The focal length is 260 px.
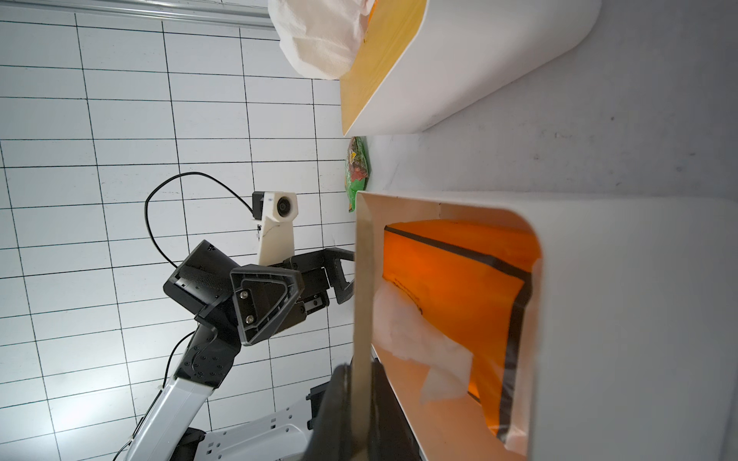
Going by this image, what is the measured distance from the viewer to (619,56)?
12.3 cm

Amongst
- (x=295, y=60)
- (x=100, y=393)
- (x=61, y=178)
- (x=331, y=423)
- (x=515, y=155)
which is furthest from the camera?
(x=100, y=393)

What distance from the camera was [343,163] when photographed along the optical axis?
29.06 inches

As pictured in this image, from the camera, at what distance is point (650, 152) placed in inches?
4.48

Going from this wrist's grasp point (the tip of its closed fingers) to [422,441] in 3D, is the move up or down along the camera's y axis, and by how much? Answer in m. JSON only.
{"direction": "down", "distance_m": 0.061}

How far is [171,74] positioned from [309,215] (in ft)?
1.48

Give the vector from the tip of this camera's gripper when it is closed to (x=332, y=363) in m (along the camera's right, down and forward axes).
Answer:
(-0.082, 0.324, 0.685)

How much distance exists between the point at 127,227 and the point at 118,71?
0.34m

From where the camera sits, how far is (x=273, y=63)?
0.67 meters

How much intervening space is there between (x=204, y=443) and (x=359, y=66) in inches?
20.75

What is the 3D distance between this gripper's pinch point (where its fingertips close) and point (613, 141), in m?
0.16

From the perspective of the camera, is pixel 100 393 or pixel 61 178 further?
pixel 100 393

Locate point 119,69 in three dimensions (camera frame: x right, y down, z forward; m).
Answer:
(-0.554, -0.349, 0.594)

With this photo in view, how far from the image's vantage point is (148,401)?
671 mm

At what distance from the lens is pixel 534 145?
16.9 centimetres

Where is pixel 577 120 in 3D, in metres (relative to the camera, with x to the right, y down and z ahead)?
(0.121, -0.058, 0.143)

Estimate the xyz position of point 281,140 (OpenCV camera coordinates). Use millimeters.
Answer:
(-208, -227, 692)

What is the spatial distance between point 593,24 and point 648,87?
45 mm

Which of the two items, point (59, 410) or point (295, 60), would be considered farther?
point (59, 410)

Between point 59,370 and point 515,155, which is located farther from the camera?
point 59,370

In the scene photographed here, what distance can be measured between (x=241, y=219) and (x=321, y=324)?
35.5 cm

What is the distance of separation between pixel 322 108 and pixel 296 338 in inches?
23.96

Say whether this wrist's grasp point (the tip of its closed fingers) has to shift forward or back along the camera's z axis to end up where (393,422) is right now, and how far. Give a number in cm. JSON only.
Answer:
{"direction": "back", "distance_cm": 2.9}

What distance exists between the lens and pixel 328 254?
11.77 inches

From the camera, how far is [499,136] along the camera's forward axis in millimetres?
199

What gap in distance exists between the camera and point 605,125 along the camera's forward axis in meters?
0.13

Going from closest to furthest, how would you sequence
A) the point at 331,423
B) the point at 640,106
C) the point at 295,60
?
the point at 331,423
the point at 640,106
the point at 295,60
